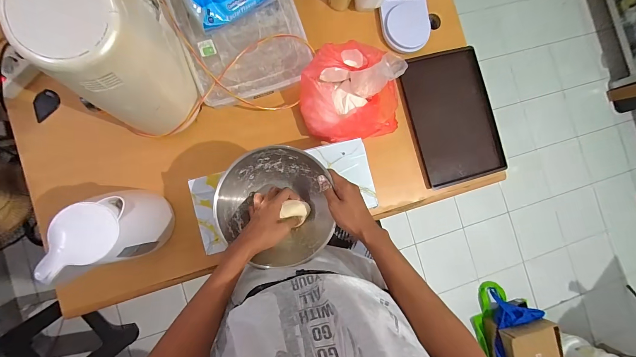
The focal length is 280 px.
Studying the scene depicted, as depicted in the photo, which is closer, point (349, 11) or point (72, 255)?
point (72, 255)

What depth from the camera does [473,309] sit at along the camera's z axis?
1665mm

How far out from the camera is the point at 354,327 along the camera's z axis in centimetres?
30.3

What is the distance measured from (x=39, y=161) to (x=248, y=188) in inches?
20.42

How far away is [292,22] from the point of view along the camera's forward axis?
706 mm

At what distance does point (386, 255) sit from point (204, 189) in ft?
1.234

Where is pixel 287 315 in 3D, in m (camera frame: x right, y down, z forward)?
(-0.038, 0.168, 0.344)

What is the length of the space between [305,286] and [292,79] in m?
0.498

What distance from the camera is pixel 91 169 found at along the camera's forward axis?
0.640m

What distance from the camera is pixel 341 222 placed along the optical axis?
19.25 inches

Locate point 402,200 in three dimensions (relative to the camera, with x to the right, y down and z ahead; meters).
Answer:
(0.232, 0.061, 0.778)

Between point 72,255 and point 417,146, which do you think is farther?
point 417,146

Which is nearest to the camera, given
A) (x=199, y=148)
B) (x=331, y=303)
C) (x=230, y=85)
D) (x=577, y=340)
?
(x=331, y=303)

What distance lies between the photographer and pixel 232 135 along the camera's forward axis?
30.18 inches

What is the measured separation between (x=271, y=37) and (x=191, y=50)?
0.621 ft

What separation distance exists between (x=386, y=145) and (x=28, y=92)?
2.838 feet

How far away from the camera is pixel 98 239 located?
0.479m

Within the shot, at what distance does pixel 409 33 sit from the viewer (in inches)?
31.21

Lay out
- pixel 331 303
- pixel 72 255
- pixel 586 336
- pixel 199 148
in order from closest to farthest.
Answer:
pixel 331 303
pixel 72 255
pixel 199 148
pixel 586 336

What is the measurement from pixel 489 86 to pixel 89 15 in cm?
218.0

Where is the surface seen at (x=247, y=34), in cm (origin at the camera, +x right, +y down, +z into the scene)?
(-17.6, -35.9, 70.2)

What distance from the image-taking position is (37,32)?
378 mm

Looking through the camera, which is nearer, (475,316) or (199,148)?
(199,148)
